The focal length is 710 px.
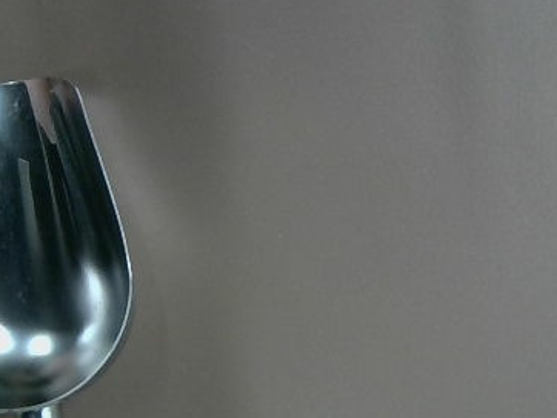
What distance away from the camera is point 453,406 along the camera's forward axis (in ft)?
1.087

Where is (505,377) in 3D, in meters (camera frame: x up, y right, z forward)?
(-0.081, 0.108, 0.329)

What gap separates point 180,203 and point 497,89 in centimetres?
15.9

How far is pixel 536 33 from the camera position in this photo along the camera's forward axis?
328mm

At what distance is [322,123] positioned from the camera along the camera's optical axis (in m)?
0.336

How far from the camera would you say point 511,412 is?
329 millimetres

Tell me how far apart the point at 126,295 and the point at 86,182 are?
0.055 m

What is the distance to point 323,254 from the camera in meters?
0.336

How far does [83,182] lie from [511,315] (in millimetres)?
207

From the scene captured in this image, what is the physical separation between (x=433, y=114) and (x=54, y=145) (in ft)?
0.569

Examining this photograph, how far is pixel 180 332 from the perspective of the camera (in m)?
0.342

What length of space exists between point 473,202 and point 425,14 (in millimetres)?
91

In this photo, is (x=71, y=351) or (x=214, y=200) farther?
(x=214, y=200)

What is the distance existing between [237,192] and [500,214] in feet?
0.410

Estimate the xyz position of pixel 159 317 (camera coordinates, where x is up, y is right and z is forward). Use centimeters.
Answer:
(-5.2, -5.6, 34.3)

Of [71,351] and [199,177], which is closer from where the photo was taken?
[71,351]

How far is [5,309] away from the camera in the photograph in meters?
0.322

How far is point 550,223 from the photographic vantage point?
32.8 centimetres

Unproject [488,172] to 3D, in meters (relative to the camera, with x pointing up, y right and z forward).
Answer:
(0.017, 0.099, 0.330)

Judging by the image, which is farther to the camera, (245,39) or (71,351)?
(245,39)

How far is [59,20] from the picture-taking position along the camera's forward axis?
34.5 cm
